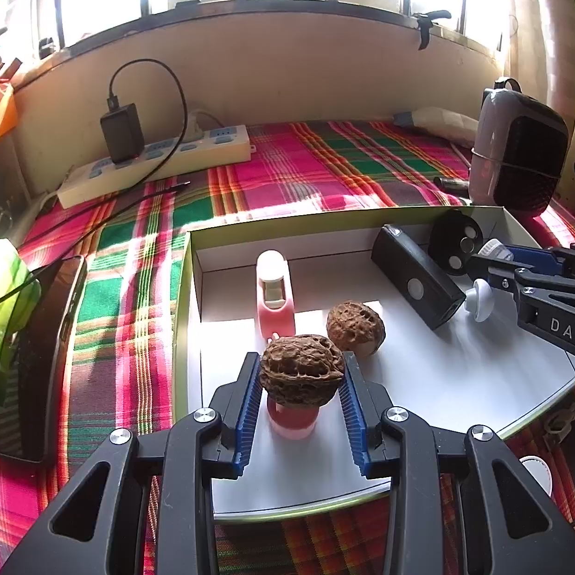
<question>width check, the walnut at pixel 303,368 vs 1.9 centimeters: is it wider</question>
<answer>Yes</answer>
